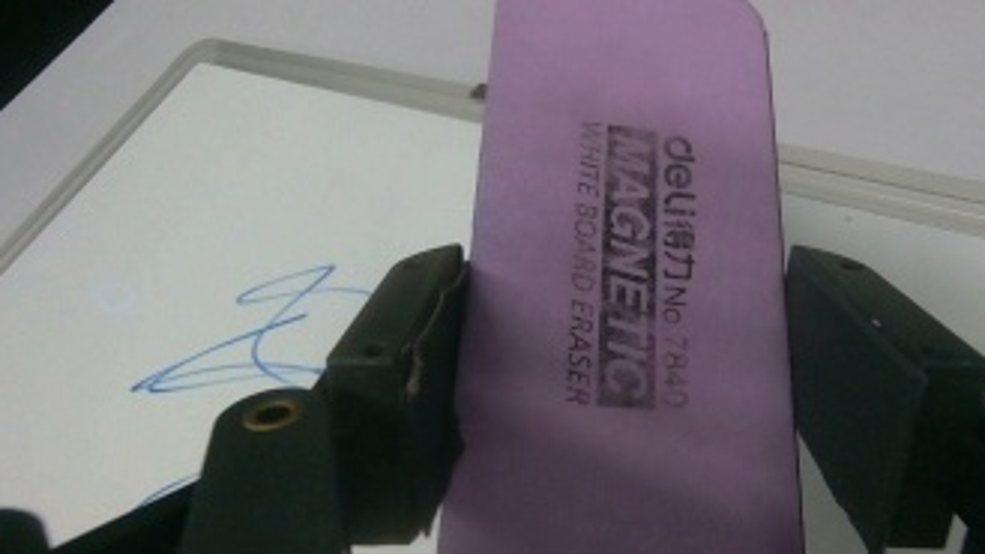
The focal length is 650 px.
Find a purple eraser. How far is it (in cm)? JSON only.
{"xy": [618, 519], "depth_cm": 8.3}
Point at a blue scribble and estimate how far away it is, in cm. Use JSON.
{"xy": [232, 360], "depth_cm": 24.2}
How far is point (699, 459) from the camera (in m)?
0.085
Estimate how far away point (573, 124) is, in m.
0.100
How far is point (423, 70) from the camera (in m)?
0.310
